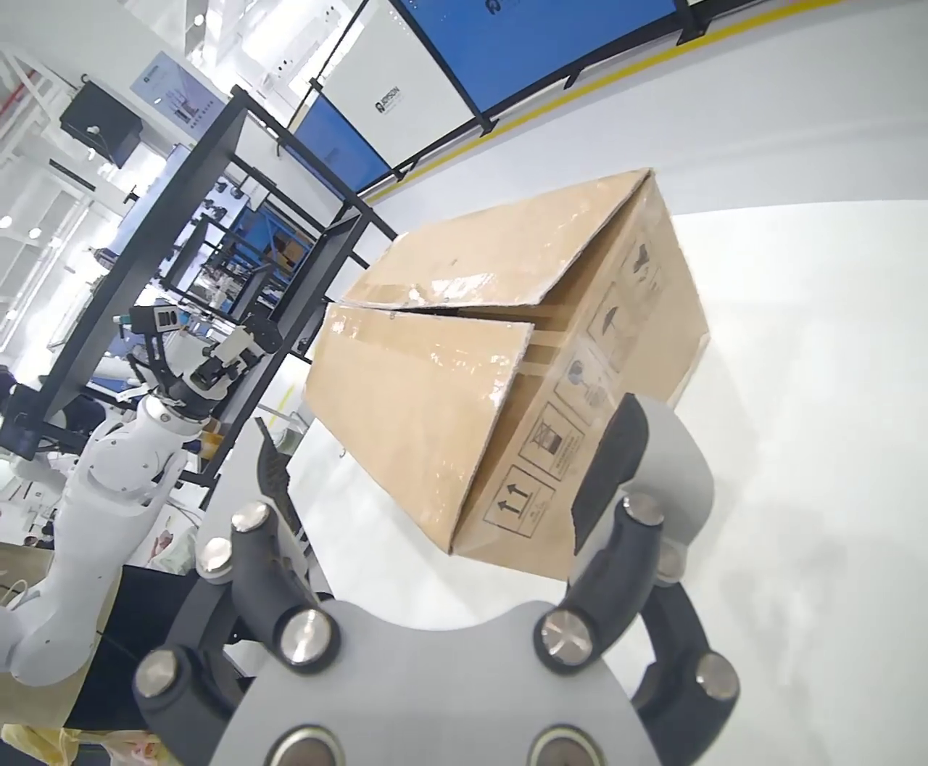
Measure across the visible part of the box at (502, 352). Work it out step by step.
True size ≈ 23.7 cm
Edge pixels: (405, 511), (610, 177)
Size in pixels = √((610 - 405)² + (511 - 177)²) = 392 px
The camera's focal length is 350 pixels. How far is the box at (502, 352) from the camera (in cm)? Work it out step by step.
Depth = focal length × true size / size in pixels = 350 × 23.7 / 392 = 21.2 cm
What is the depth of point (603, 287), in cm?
19.4
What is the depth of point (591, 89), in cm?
192.2
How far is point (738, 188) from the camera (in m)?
1.015
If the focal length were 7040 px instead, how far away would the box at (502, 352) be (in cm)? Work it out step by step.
Depth = focal length × true size / size in pixels = 7040 × 23.7 / 392 = 425.6 cm
